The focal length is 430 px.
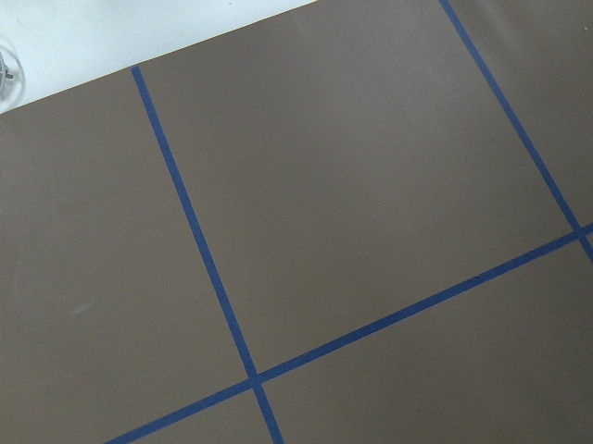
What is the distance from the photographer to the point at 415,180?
508mm

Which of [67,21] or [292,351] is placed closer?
[292,351]

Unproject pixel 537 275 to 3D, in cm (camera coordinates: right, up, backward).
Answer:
(27.3, -5.8, -48.6)

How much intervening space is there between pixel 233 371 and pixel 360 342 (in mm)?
139

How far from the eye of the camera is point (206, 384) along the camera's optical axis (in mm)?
451

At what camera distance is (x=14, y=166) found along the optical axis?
0.500 metres

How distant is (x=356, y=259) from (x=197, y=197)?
0.195m

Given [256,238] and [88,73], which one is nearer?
[256,238]

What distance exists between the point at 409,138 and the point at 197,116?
256 millimetres

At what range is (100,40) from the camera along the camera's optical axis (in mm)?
541

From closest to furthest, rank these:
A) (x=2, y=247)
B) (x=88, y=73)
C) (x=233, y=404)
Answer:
(x=233, y=404) → (x=2, y=247) → (x=88, y=73)

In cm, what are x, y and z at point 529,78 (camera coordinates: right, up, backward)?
(29.3, 18.4, -54.0)

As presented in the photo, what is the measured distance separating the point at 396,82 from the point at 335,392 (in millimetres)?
373

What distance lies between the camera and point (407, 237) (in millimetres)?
492

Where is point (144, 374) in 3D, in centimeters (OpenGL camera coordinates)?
(-16.0, -15.8, -45.2)

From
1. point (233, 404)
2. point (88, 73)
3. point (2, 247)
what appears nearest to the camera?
point (233, 404)

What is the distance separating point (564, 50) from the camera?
55.0cm

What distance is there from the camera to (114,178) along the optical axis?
1.637ft

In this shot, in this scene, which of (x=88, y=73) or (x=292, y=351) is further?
(x=88, y=73)

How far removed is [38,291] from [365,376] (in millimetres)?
366

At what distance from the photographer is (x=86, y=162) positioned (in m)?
0.503

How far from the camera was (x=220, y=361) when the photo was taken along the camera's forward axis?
1.497ft

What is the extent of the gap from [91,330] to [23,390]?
0.089 meters
